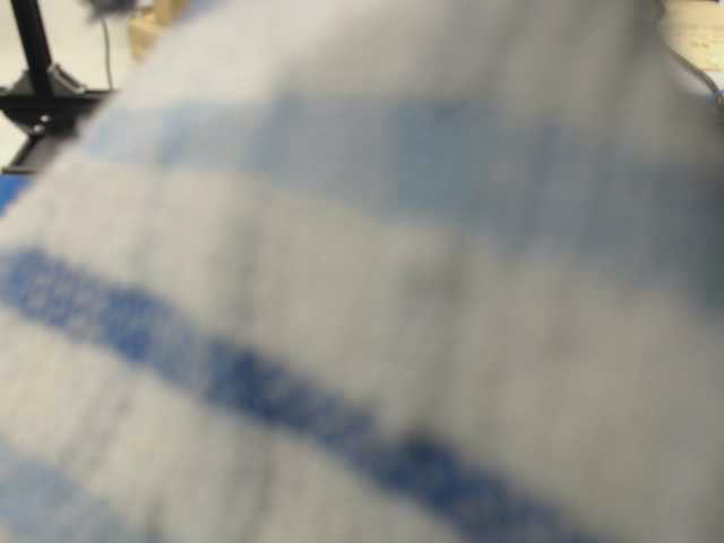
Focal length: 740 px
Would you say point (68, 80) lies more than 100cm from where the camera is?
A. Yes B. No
B. No

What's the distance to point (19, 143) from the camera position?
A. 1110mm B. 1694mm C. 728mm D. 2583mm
C. 728mm

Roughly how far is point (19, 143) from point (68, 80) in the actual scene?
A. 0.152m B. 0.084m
B. 0.084m

